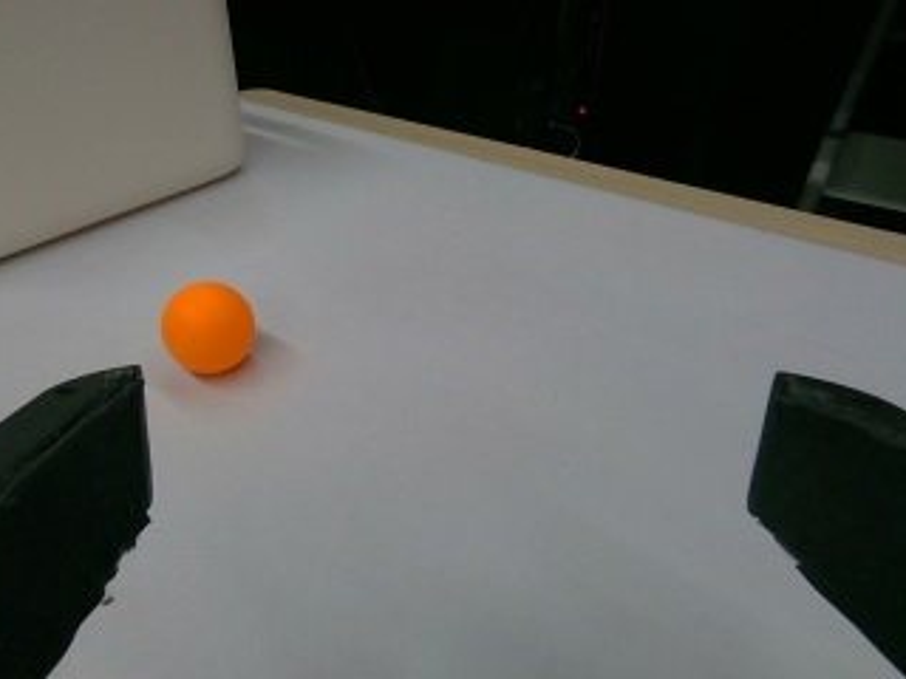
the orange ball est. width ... 37 millimeters.
